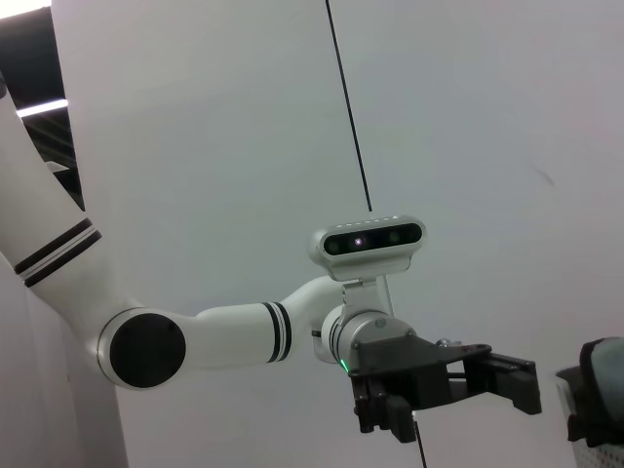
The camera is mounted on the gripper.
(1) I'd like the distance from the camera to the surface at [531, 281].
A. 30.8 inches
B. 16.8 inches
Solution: A
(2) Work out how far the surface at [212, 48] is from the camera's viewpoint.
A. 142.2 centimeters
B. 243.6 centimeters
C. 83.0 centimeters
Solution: C
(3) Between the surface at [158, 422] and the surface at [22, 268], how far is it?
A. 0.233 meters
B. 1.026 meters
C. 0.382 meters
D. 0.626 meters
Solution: C
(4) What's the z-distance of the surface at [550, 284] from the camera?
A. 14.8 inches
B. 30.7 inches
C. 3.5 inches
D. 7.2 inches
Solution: B
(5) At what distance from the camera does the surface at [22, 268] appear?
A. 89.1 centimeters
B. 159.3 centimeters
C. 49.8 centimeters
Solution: C
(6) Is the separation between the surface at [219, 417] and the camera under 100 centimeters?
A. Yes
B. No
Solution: A
